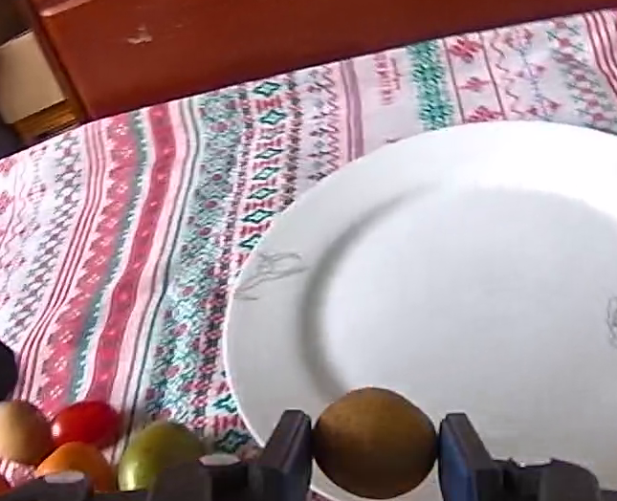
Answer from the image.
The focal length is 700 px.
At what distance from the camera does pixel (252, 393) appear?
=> 0.258 m
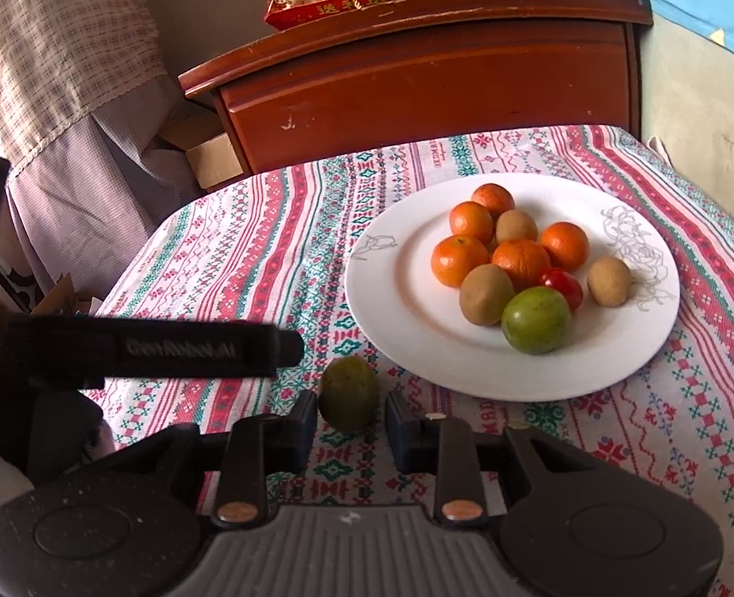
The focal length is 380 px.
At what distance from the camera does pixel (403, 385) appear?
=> 0.177 m
